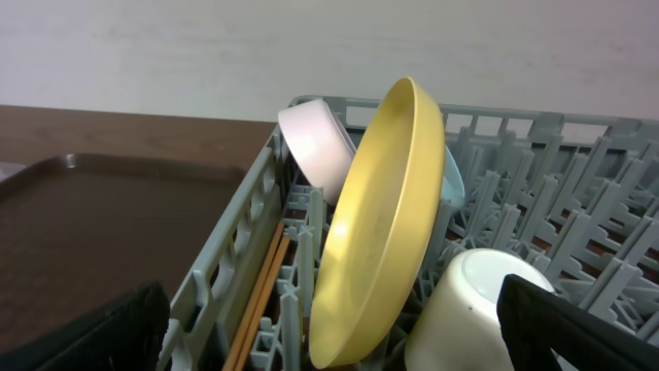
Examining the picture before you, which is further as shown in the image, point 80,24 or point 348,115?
point 80,24

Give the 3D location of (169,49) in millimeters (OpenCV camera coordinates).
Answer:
(-265, -226, 561)

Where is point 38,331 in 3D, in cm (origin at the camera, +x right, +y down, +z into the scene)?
(-22.5, 11.5, 25.9)

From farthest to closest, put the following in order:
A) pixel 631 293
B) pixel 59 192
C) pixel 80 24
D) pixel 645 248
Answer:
pixel 80 24, pixel 59 192, pixel 631 293, pixel 645 248

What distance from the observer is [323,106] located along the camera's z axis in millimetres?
339

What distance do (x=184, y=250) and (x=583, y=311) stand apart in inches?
13.17

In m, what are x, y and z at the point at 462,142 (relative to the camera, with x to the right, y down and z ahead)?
(0.182, -0.055, 0.444)

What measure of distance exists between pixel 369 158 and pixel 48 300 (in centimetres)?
30.0

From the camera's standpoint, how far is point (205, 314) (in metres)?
0.196

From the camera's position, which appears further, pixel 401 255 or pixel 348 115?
pixel 348 115

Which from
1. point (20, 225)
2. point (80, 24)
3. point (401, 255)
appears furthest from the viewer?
point (80, 24)

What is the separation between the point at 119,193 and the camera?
41.5cm

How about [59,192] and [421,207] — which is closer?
[421,207]

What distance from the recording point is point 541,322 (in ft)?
0.246

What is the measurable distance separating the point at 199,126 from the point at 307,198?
1.011ft

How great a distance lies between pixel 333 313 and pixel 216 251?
0.101 meters

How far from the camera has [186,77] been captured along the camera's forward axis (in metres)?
0.583

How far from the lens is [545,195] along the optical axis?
313mm

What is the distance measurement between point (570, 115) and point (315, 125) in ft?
1.139

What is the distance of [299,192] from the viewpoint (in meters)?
0.412

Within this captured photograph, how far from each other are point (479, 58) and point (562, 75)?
142 millimetres

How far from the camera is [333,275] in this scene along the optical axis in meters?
0.280

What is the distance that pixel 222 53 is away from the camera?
21.94 inches
